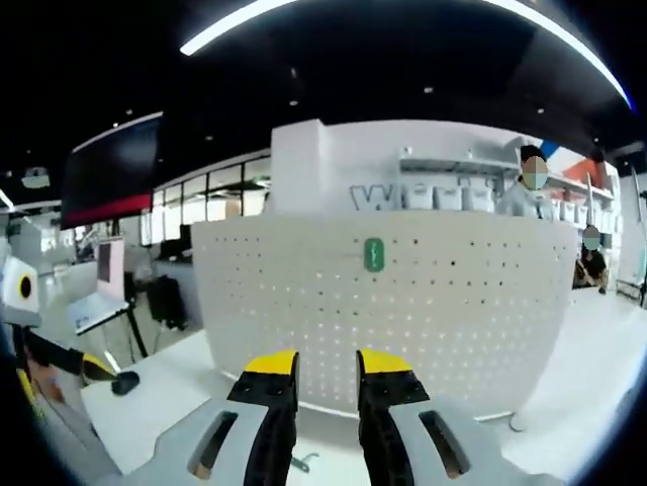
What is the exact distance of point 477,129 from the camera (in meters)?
2.007

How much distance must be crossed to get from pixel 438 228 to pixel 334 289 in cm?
16.2

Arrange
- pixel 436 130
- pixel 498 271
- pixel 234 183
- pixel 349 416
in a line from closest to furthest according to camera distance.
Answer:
pixel 498 271 → pixel 349 416 → pixel 436 130 → pixel 234 183

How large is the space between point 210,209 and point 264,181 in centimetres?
148.2

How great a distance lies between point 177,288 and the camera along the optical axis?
6.997 ft

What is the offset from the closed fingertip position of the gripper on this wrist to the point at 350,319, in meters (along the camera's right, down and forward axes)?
(0.021, 0.043, 0.167)

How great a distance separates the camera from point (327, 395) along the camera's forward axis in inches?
12.95

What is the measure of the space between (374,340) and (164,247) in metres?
2.995

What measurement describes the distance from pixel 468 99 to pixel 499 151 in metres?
0.836

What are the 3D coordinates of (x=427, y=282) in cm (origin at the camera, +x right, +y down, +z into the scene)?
(12.8, 4.2, 25.4)

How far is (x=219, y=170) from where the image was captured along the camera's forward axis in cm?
395.6

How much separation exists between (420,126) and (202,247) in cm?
293.8

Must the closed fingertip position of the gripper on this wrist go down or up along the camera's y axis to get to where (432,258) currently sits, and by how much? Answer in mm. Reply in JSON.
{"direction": "up", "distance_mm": 45}

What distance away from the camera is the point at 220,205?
13.113 feet

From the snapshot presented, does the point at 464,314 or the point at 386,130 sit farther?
the point at 386,130

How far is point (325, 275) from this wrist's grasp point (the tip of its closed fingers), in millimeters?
173

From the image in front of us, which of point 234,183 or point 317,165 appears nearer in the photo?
point 317,165

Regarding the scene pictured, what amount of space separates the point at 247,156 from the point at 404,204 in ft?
10.448

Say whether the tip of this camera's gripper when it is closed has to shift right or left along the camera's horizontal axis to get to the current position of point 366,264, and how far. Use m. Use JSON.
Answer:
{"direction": "right", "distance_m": 0.040}

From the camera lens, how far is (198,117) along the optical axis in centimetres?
224.2

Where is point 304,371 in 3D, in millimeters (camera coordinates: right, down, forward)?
(-40, 213, 336)

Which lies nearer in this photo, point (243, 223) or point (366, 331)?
point (366, 331)

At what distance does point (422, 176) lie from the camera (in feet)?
7.688

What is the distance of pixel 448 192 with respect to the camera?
1841 millimetres

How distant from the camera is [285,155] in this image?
8.888 feet

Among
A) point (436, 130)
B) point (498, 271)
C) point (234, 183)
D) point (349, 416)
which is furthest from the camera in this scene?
point (234, 183)

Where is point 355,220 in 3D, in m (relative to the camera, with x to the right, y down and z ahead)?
(0.036, -0.039, 0.275)
